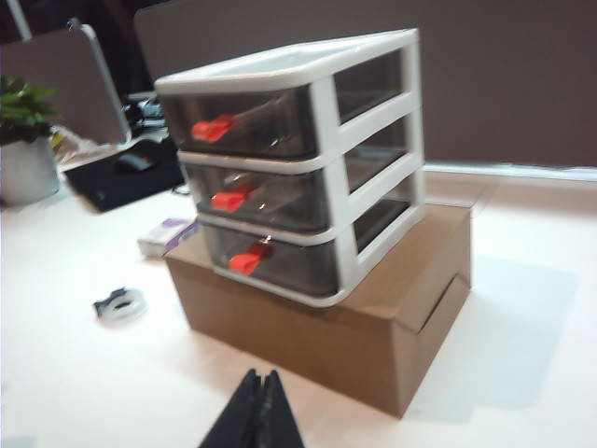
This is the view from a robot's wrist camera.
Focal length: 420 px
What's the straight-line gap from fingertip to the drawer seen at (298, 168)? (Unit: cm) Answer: 17.1 cm
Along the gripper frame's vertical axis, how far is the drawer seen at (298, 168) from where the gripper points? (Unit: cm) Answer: down by 2.2 cm
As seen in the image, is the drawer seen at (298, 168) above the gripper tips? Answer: yes
